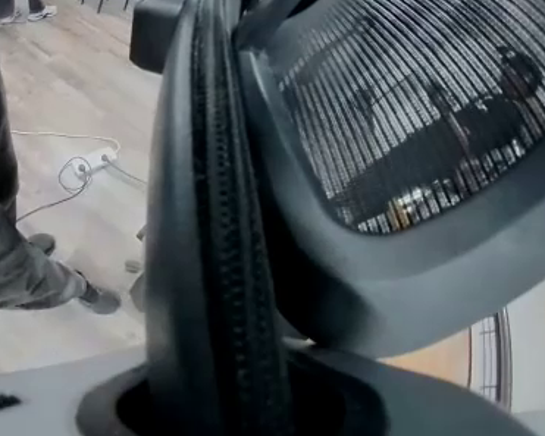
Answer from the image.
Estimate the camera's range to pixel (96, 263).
77.5cm

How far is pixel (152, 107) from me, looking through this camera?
129.6cm

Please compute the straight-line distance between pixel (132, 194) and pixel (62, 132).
57.6cm

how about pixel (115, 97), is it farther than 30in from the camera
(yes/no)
yes

